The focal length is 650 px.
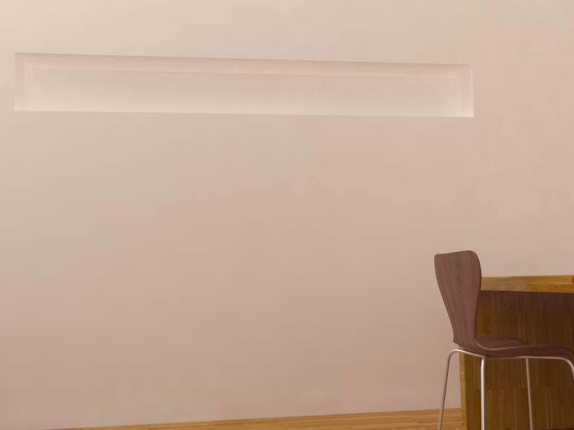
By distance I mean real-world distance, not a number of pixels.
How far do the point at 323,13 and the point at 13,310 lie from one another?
6.36ft

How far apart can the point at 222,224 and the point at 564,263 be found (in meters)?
1.65

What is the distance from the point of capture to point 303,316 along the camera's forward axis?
296 cm

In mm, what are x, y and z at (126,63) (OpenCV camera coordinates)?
(-750, -707, 3108)

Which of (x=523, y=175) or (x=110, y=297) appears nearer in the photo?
(x=110, y=297)

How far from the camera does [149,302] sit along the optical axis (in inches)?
114

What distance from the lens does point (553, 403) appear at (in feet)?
8.26

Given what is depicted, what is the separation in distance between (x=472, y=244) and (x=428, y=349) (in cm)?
54

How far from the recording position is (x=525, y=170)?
315 centimetres

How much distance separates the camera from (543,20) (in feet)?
10.6

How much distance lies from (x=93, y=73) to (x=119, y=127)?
0.41 m

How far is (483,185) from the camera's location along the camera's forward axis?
3121 millimetres

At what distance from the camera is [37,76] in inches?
125

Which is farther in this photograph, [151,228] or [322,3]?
[322,3]

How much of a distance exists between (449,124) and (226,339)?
1.46m

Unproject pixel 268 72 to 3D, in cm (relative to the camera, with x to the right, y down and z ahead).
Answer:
(-9, -71, 326)

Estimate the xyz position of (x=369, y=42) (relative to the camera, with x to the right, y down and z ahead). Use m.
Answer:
(0.39, -0.82, 3.13)

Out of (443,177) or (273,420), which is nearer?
(273,420)

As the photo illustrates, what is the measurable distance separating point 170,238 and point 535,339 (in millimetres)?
1600

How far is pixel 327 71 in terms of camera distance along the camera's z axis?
3.25 meters

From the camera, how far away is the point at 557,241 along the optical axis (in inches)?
123
